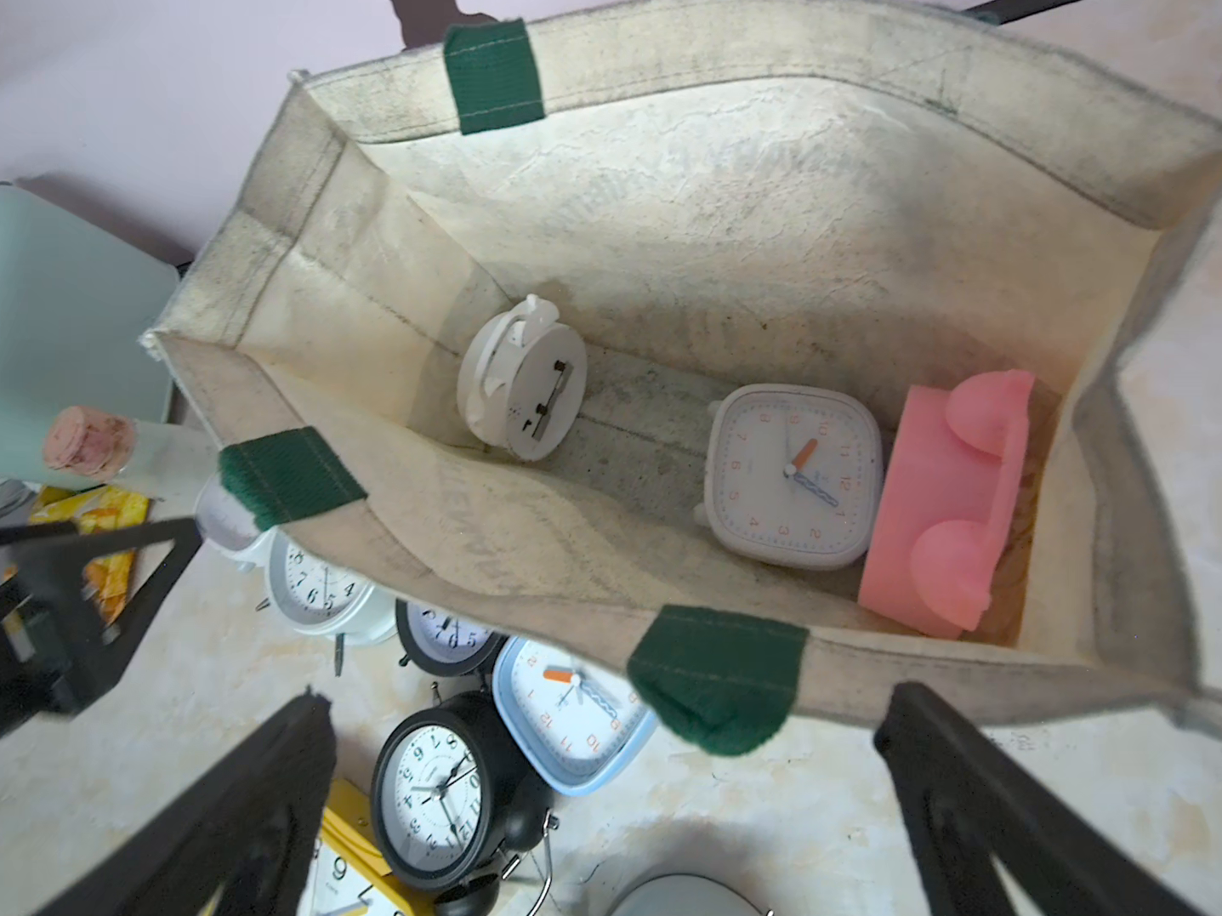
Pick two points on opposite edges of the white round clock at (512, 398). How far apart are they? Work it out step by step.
Physical span ≈ 8.5 cm
Opposite edges: (486, 444), (558, 320)
Span in pixels = sqrt((558 - 486)^2 + (444 - 320)^2) = 143 px
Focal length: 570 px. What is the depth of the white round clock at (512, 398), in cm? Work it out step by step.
Distance = focal length * physical span / span in pixels = 570 * 8.5 / 143 = 33.9 cm
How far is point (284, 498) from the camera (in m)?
0.20
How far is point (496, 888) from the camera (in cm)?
32.0
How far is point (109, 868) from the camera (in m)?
0.06
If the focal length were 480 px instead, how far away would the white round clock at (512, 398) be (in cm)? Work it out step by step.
Distance = focal length * physical span / span in pixels = 480 * 8.5 / 143 = 28.5 cm
